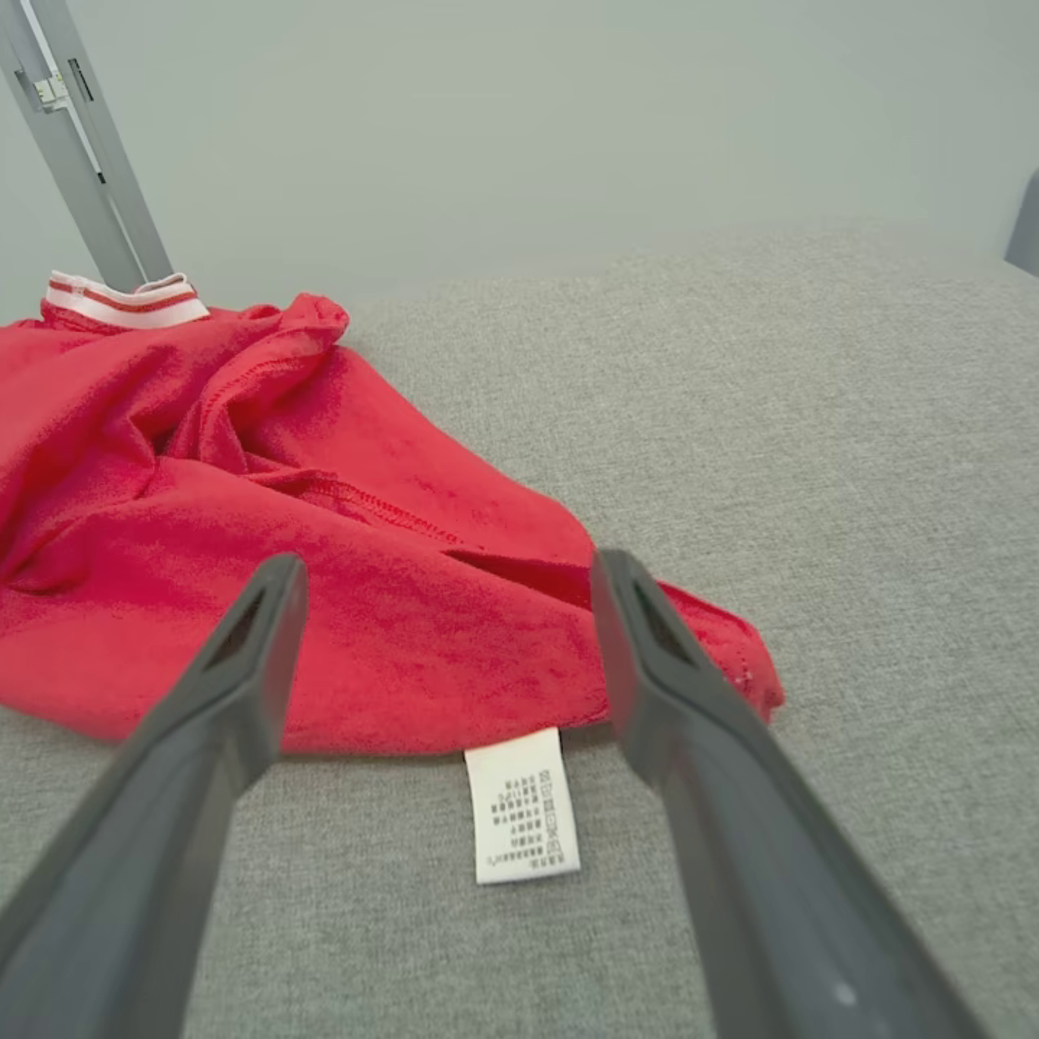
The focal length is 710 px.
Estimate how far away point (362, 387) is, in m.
0.293
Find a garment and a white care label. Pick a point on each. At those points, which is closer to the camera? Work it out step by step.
Garment: at (149, 437), depth ~ 25.2 cm
White care label: at (514, 769), depth ~ 18.2 cm
Compare the depths: 18.2 < 25.2
Closer to the camera: white care label
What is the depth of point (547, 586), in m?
0.210
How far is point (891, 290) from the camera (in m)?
0.347
